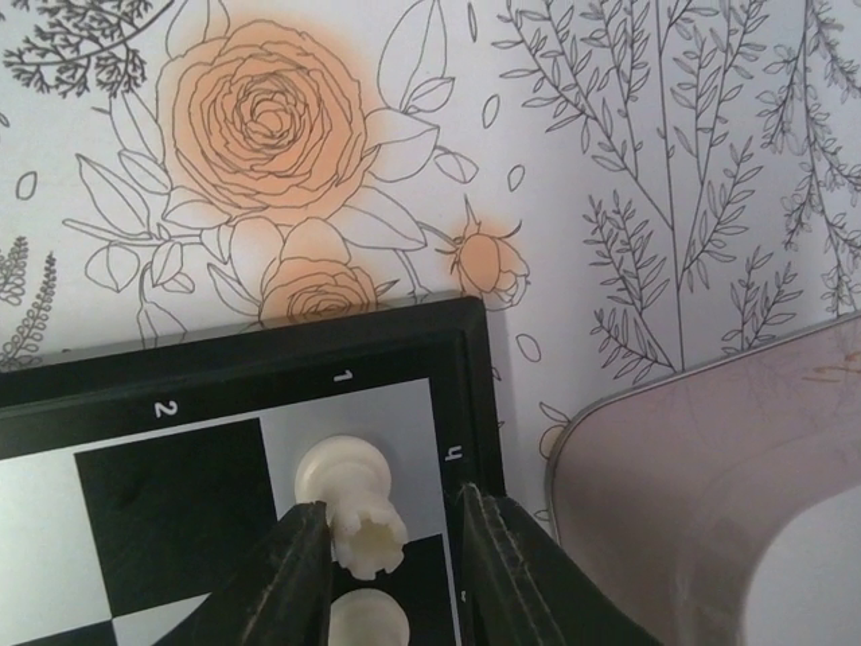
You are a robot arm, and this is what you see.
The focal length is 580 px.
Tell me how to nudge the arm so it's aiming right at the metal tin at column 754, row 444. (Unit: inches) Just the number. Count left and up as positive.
[-2.5, 0.2]
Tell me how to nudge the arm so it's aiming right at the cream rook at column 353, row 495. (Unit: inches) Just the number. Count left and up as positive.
[0.4, 0.1]
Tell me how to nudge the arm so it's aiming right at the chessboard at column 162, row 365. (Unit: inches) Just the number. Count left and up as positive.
[1.7, 0.9]
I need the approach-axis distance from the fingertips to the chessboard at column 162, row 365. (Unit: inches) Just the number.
0.6
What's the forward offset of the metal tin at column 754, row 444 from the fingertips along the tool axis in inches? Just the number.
0.7
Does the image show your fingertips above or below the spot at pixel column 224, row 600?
above
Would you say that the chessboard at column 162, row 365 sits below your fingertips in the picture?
no
